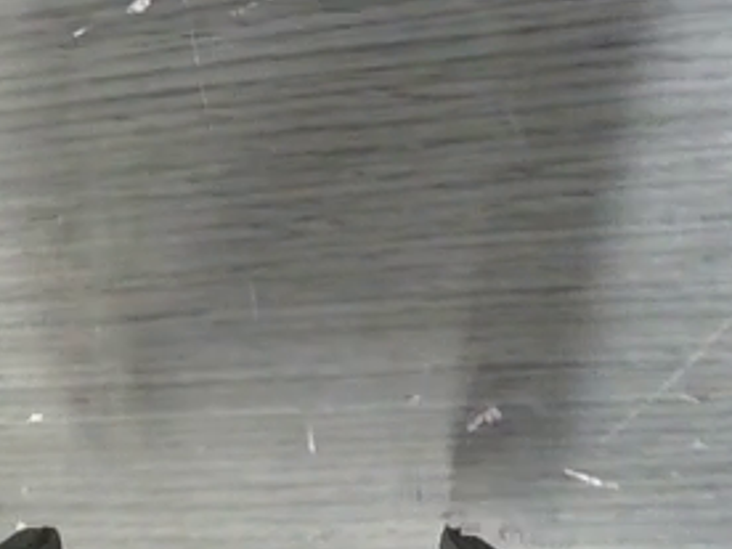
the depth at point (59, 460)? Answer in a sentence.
That's 162 mm.

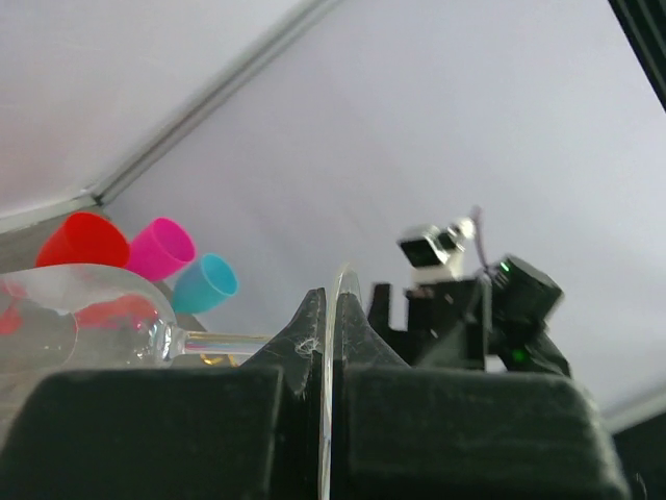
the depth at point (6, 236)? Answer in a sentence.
That's 571 mm.

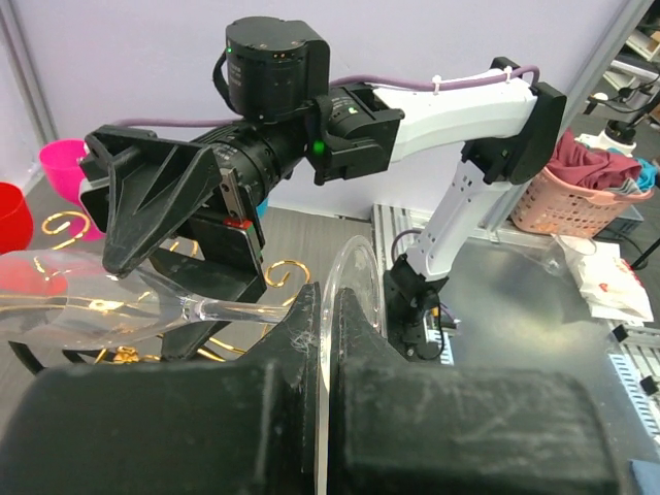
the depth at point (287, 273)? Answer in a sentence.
That's 772 mm.

